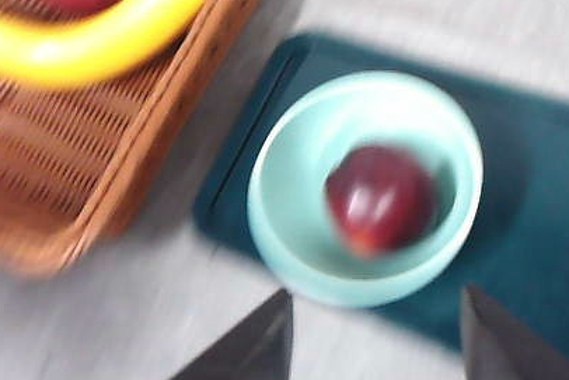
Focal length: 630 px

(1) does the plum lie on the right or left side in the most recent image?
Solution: right
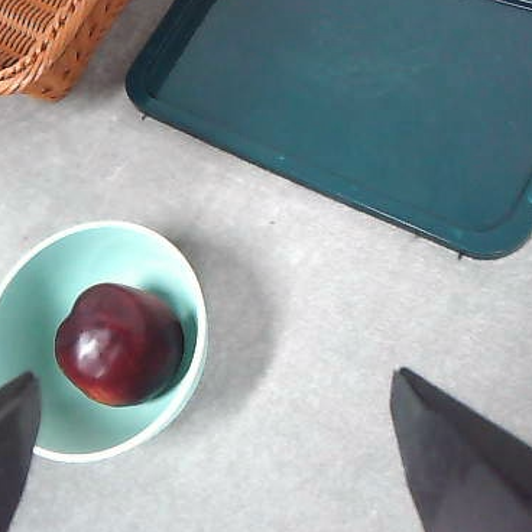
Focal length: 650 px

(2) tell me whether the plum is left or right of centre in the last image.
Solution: left
